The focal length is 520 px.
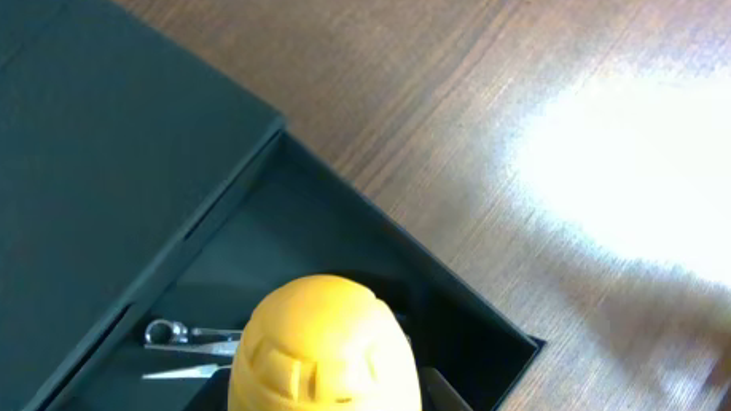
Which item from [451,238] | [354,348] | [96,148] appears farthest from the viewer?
[451,238]

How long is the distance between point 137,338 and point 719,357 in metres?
0.413

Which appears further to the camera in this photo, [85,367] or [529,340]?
[529,340]

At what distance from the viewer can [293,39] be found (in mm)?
346

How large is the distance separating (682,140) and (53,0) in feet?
1.482

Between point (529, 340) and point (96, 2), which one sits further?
point (96, 2)

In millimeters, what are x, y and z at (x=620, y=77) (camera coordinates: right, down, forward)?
(188, -95, 396)

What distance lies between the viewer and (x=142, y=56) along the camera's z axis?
0.286 metres

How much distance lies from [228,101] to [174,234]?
0.244 feet

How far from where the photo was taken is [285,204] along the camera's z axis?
33.5 centimetres

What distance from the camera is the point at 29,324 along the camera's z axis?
23.8 cm

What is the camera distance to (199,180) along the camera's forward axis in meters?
0.250

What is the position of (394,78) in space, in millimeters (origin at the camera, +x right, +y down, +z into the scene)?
(19, -87, 358)

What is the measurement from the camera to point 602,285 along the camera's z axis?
38.0 centimetres

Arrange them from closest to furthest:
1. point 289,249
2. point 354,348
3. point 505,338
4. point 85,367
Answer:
point 354,348, point 85,367, point 505,338, point 289,249

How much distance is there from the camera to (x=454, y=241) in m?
0.359

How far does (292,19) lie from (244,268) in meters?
0.169

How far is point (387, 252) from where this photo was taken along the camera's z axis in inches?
13.46

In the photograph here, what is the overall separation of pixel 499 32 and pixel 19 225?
12.98 inches

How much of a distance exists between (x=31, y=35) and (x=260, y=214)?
0.180 m

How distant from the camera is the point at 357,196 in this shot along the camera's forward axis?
0.909 ft

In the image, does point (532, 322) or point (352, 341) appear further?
point (532, 322)

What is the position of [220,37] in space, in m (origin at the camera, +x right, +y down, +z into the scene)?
(-0.096, -0.111, 0.337)
